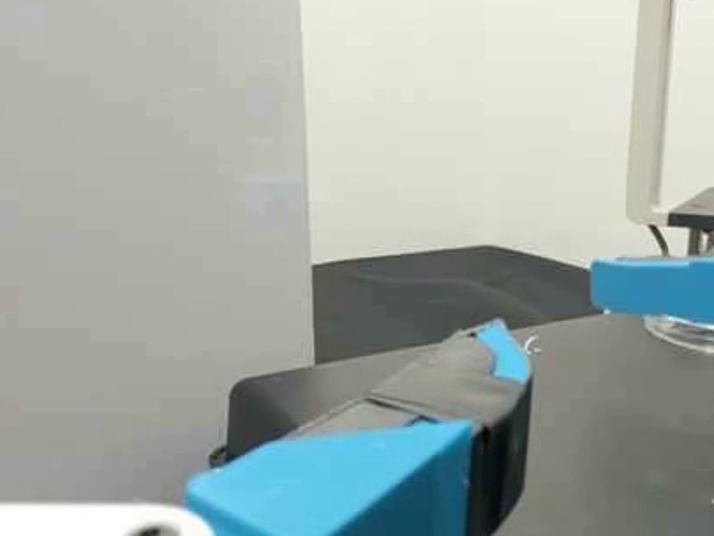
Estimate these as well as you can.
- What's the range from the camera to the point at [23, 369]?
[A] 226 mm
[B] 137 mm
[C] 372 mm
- [C] 372 mm
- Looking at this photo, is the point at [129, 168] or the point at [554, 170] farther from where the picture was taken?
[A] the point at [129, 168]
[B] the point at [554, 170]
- [B] the point at [554, 170]
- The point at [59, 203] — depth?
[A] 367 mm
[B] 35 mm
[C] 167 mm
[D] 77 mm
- [A] 367 mm
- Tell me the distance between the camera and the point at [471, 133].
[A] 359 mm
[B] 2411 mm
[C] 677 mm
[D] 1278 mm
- [D] 1278 mm
